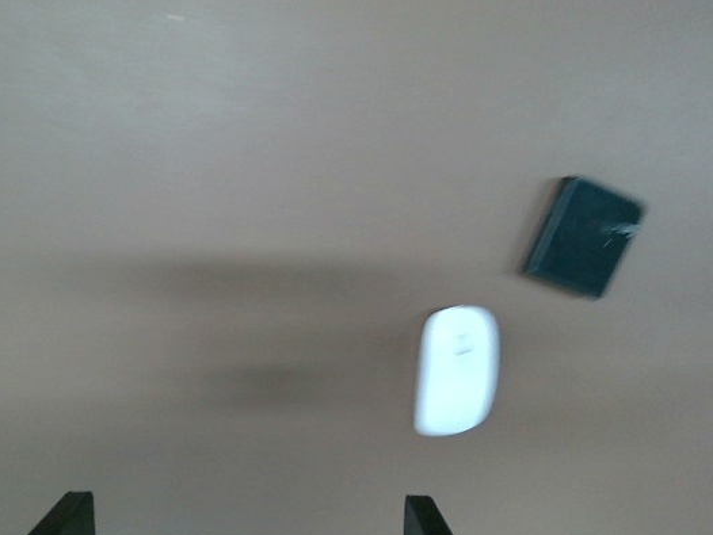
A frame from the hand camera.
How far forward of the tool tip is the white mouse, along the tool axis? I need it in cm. 26.9cm.
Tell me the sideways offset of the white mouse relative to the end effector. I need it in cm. Right by 15.5cm.
